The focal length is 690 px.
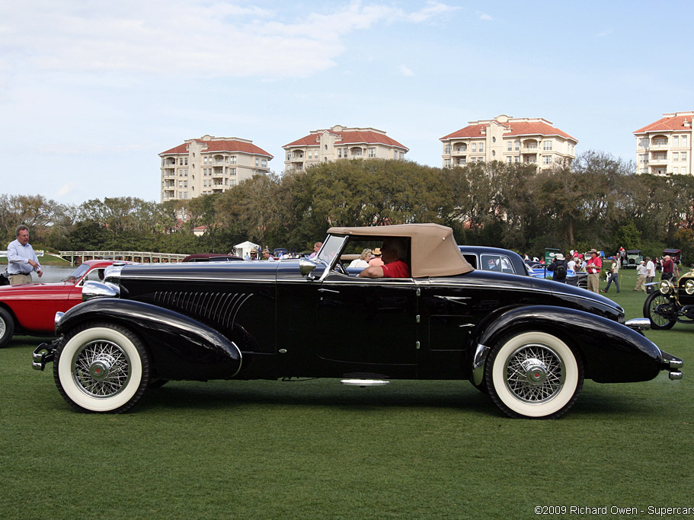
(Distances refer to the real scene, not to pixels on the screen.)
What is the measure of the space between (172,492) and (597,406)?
4198mm

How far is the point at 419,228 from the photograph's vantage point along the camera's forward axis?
6138 millimetres

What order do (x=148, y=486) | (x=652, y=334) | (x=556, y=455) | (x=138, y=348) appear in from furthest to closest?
(x=652, y=334)
(x=138, y=348)
(x=556, y=455)
(x=148, y=486)

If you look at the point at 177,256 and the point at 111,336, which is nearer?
the point at 111,336

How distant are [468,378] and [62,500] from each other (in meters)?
3.46

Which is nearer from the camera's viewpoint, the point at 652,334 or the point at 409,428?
the point at 409,428

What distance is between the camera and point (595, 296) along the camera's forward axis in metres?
6.22

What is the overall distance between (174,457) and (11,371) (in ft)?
14.0

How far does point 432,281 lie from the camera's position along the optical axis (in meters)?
5.98

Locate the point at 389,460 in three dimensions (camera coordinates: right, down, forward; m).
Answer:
(0.28, 1.33, 4.55)

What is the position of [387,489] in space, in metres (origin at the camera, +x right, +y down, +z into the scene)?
(0.23, 1.33, 3.97)

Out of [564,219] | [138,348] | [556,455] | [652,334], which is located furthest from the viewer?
[564,219]

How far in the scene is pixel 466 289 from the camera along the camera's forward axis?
19.5 feet

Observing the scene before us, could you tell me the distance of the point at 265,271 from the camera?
6.02 m

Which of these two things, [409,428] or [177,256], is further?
[177,256]

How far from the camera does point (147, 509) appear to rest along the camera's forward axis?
3.60m

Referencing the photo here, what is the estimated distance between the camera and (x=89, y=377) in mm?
5754

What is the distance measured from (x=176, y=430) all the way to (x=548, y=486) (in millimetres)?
2765

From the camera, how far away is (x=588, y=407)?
20.9 feet

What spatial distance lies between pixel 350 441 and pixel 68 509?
206 cm

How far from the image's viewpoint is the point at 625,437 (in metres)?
5.26

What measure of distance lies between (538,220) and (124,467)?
7257 centimetres

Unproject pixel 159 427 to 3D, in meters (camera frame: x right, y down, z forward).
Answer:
(-1.47, 1.31, 5.34)
